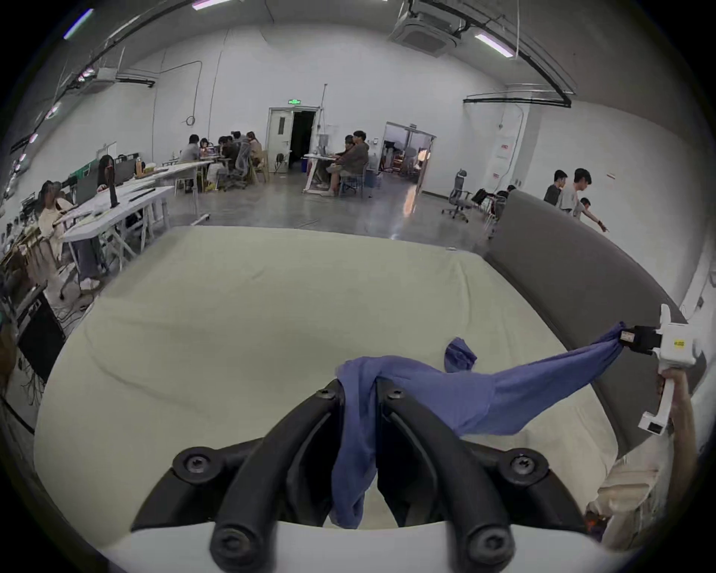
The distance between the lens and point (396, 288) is 30.6 in.
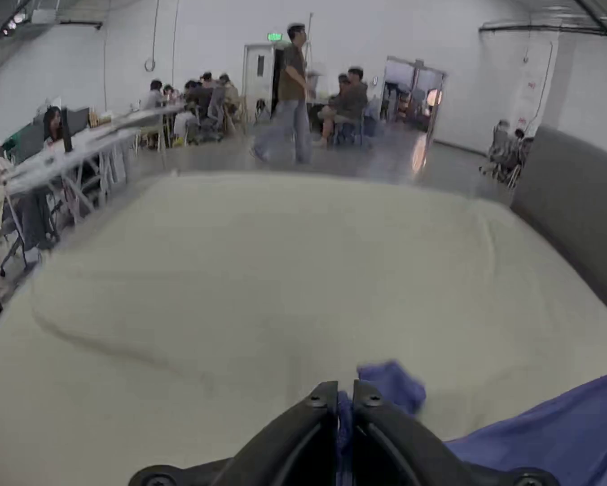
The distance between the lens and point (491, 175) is 160.5 in.
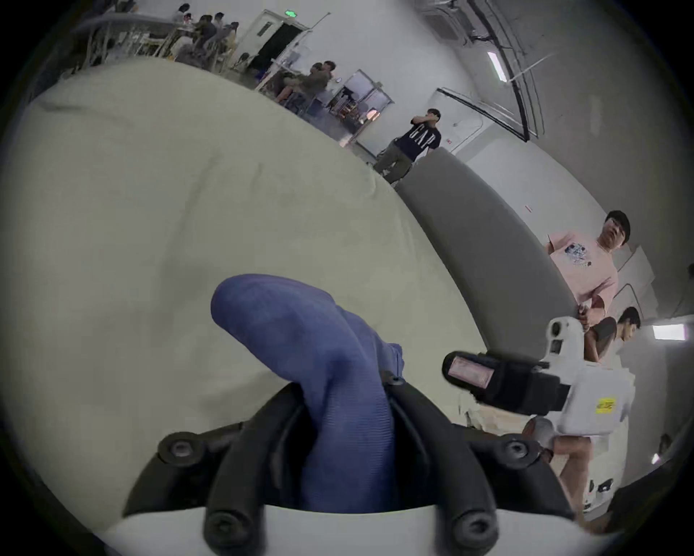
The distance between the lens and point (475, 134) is 210.9 in.
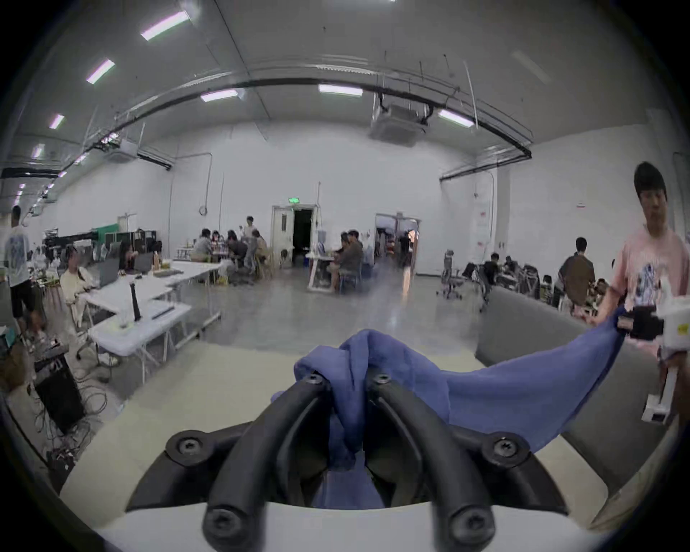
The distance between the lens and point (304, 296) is 156.9 in.
